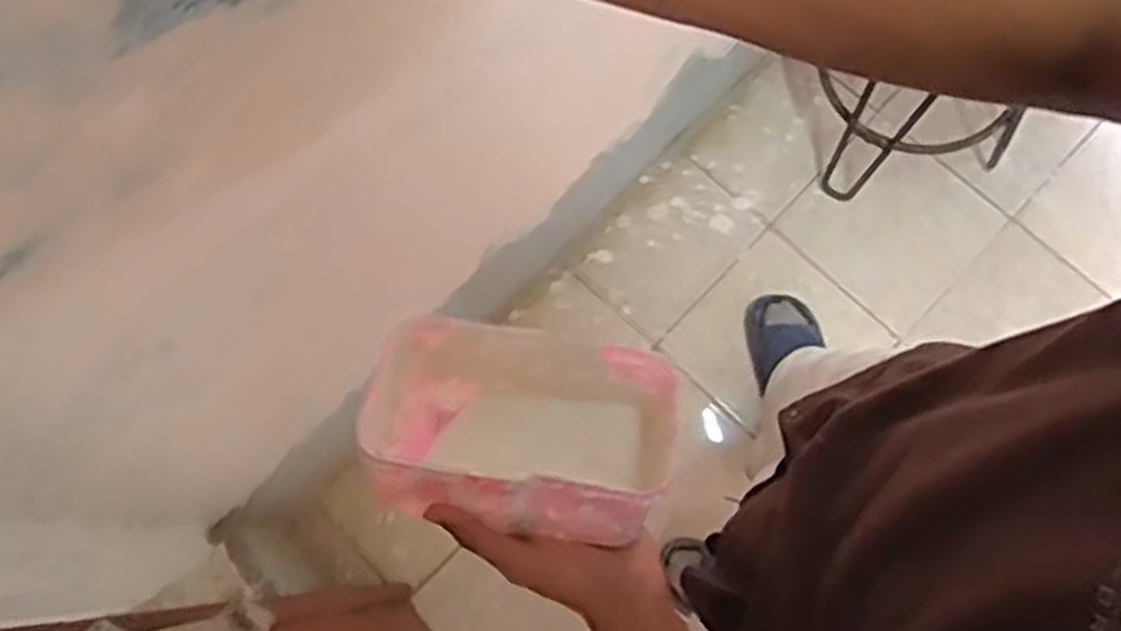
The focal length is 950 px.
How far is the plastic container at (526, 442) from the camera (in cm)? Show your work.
Endpoints: (365, 400), (672, 460)
True size ≈ 19.5 cm
Size in pixels = √((672 - 365)² + (460 - 400)²) = 313 px
Distance = focal length × true size / size in pixels = 950 × 19.5 / 313 = 59.2 cm
